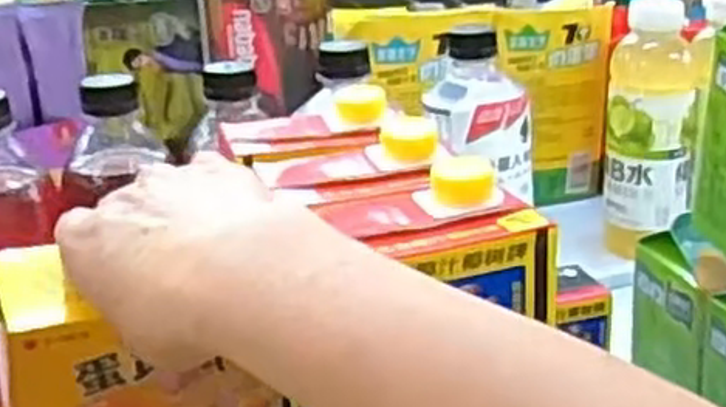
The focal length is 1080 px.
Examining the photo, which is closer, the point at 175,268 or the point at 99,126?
the point at 175,268

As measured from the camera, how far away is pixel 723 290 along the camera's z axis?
52.6 centimetres

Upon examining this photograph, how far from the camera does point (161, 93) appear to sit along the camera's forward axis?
0.855 metres

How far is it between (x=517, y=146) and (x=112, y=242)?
13.16 inches

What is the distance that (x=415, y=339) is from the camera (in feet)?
0.958

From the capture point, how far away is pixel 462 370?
28.1 centimetres

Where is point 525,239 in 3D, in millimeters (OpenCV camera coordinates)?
(62, 14, 404)

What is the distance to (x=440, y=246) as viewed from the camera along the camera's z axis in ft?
1.304

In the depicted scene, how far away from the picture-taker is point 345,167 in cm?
48.2

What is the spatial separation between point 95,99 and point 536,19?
400 mm

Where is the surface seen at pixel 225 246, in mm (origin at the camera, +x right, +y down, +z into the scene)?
(-42, 13, 338)

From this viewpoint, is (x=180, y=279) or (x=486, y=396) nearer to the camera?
(x=486, y=396)

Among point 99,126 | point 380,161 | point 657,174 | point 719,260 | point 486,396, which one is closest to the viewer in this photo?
point 486,396

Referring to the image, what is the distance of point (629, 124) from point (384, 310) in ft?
1.779

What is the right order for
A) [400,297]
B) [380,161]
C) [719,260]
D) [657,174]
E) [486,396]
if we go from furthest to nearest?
[657,174] > [719,260] > [380,161] > [400,297] > [486,396]

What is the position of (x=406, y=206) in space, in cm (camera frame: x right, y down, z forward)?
(1.8, 0.1, 43.3)

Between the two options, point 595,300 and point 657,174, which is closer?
point 595,300

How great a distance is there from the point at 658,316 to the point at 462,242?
233mm

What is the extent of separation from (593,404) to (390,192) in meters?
0.197

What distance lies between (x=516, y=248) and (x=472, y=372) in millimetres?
132

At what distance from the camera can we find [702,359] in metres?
0.550

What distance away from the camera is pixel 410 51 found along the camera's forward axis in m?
0.839

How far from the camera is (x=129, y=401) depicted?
1.455 ft
